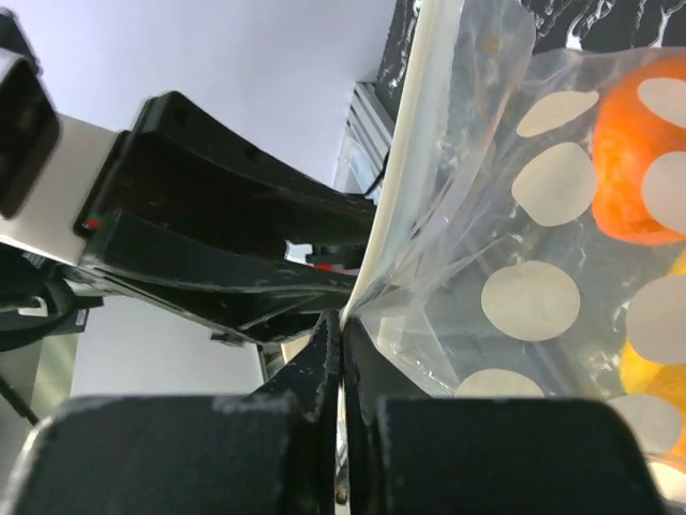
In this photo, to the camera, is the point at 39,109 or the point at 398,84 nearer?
the point at 39,109

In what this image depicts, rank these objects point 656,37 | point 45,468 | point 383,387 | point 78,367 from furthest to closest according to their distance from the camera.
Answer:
point 78,367
point 656,37
point 383,387
point 45,468

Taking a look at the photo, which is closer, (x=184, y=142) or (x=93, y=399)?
(x=93, y=399)

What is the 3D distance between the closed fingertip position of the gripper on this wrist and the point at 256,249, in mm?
80

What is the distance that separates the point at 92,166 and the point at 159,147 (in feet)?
0.09

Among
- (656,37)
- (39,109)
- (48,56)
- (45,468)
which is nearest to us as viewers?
(45,468)

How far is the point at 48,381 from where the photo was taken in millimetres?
3400

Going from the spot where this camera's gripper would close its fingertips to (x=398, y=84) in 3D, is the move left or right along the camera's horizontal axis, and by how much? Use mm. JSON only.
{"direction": "right", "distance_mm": 72}

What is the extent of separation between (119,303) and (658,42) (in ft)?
8.55

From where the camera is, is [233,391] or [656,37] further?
[233,391]

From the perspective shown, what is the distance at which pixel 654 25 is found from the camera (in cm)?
26.4

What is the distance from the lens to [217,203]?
194mm

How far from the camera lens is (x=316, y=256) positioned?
0.47 m

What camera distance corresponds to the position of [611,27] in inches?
11.38

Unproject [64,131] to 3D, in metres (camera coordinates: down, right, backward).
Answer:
(-0.052, -0.112, -0.164)

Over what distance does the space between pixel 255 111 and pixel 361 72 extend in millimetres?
189

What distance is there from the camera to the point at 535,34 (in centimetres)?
34.1

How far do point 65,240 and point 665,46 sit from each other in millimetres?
343

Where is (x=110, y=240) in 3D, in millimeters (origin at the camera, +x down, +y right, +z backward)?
(-7, -82, -144)

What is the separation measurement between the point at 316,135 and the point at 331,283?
648mm

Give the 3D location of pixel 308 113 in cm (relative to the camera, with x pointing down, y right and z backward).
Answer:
(-25.9, -6.8, -73.0)

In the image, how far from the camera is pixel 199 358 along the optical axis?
2333mm

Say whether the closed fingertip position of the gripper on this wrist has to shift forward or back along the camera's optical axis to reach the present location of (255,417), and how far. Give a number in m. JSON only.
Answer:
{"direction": "back", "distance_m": 0.116}

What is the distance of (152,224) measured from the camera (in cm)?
15.4

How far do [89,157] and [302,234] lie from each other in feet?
0.32

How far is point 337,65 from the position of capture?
26.69 inches

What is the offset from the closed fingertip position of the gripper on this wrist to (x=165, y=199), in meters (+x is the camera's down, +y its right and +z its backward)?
(-0.046, -0.074, -0.026)
